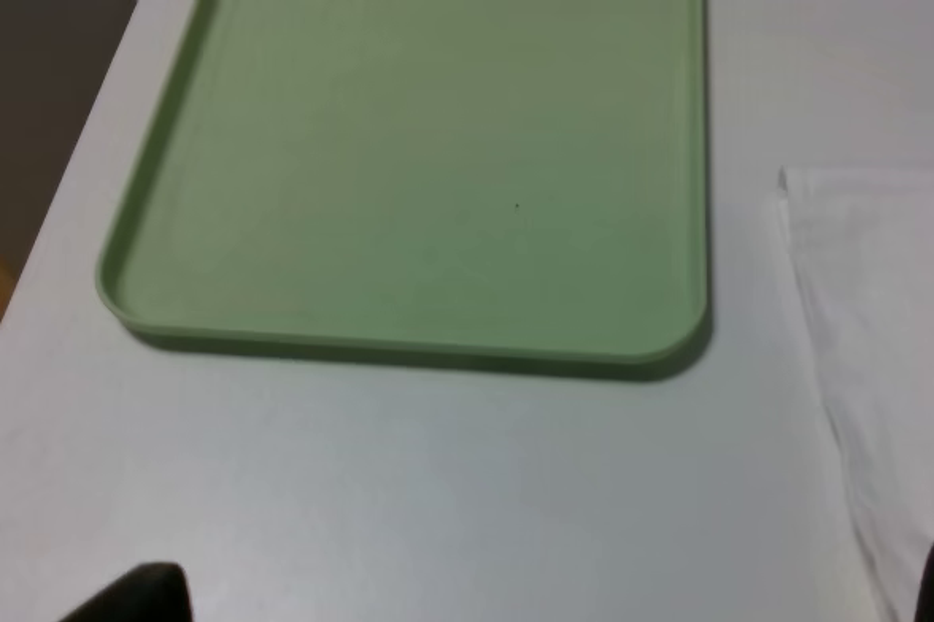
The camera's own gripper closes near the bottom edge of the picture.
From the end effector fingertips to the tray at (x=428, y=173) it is 30.9 cm.
